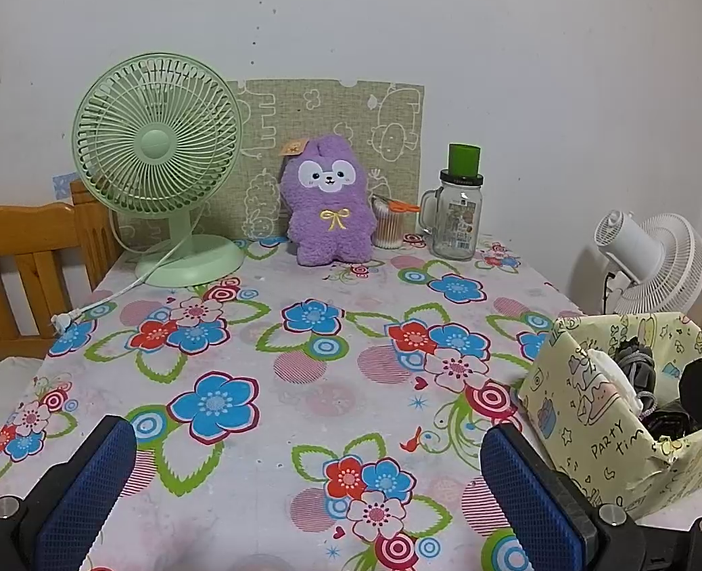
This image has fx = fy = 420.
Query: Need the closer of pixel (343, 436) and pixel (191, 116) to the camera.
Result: pixel (343, 436)
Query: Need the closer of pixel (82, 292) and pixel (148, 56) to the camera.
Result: pixel (148, 56)
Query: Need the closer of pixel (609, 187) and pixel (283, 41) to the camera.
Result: pixel (283, 41)
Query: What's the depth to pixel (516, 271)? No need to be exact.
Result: about 65 cm
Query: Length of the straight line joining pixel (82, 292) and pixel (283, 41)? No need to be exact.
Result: about 60 cm
